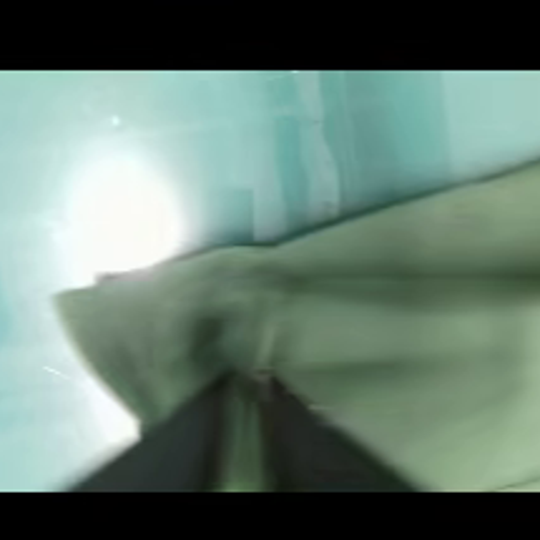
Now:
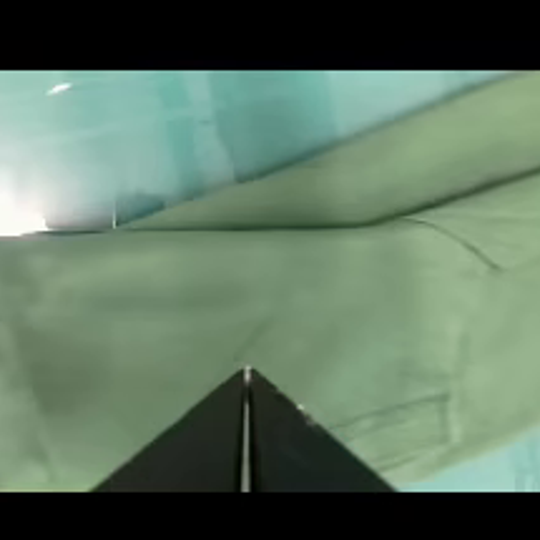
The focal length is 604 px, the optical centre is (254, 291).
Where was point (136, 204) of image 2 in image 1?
[371, 199]
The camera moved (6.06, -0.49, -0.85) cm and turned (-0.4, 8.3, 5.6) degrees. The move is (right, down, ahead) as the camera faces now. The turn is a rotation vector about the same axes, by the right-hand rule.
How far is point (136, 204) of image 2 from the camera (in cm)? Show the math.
In image 1: (371, 199)
Lens distortion: small
With the camera's turn undone = (371, 199) rotated by (0.4, -8.3, -5.6) degrees = (273, 190)
Disparity in x = 273 − 136 = 137 px
Pixels from centre = 273 − 254 = 19 px
Depth = (focal length × move right − pixels from centre × move ahead) / disparity = (604 × 6.06 − 19 × (-0.85)) / 137 = (3660.24 − (-16.15)) / 137 = 3676.39 / 137 = 26.8 cm
